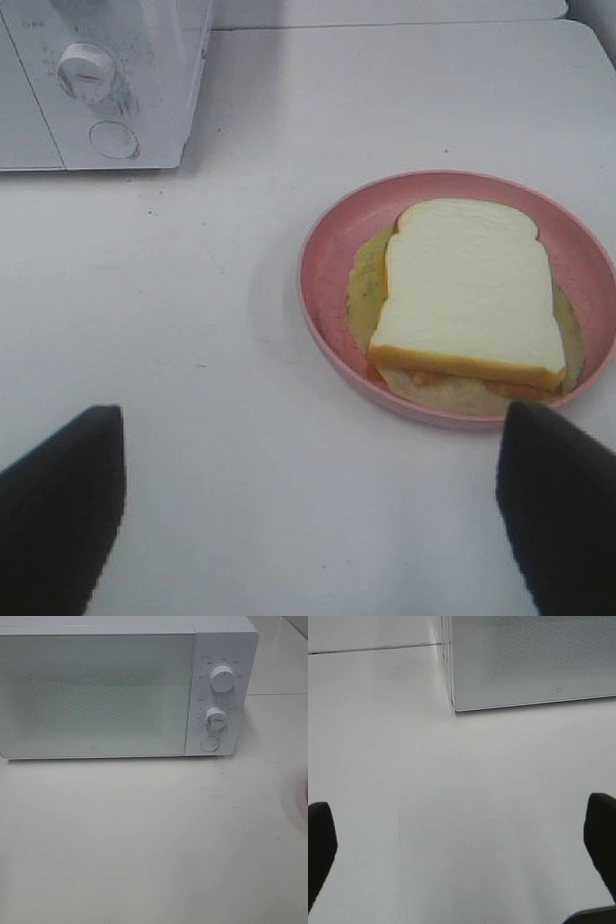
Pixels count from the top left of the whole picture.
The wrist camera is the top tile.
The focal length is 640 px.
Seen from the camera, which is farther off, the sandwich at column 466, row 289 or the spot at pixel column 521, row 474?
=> The sandwich at column 466, row 289.
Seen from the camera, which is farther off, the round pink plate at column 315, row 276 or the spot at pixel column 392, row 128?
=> The spot at pixel column 392, row 128.
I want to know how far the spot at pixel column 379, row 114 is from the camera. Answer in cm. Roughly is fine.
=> Approx. 58 cm.
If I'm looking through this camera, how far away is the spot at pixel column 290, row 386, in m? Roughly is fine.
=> Approx. 0.40 m.
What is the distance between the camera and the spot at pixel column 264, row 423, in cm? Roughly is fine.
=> Approx. 39 cm.
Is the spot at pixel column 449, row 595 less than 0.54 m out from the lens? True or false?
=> True.
